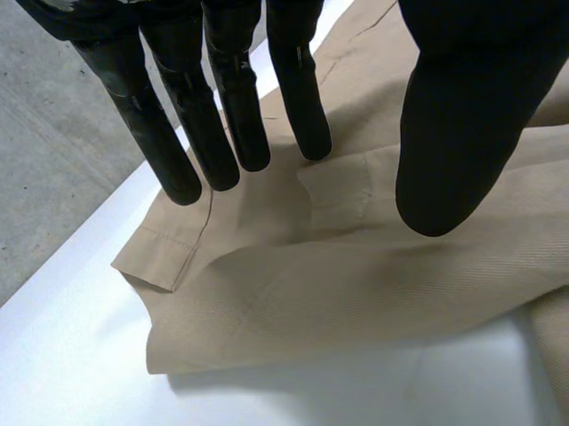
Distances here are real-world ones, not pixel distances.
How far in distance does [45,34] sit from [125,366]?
19.89 inches

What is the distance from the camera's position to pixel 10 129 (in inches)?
18.33

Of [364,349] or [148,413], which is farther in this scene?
[148,413]

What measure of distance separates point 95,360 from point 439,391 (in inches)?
8.53

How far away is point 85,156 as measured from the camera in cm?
52.8

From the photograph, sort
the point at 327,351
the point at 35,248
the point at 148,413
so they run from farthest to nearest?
the point at 35,248
the point at 148,413
the point at 327,351

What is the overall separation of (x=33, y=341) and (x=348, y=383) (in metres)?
0.319

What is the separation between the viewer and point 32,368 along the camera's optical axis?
0.911ft

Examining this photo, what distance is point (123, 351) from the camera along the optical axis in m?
0.221

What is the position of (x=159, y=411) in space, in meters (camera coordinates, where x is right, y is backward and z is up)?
(-0.062, -0.169, -0.096)

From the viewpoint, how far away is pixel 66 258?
0.444m

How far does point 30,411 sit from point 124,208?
10.20 inches

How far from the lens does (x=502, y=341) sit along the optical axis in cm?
11.5

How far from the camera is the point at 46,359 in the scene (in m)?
0.274

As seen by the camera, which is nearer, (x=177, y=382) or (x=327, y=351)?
(x=327, y=351)

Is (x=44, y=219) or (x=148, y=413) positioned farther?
(x=44, y=219)

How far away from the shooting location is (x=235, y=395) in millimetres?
152

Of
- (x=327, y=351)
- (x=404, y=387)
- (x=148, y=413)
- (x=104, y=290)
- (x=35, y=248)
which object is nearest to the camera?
(x=404, y=387)

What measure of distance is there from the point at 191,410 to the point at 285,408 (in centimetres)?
5.1

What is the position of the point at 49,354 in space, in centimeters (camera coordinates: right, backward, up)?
(-19.0, -27.8, -11.2)

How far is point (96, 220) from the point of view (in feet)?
1.605

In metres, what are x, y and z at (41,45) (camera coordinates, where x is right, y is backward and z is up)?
(-0.341, -0.483, 0.238)

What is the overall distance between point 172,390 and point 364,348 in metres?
0.102
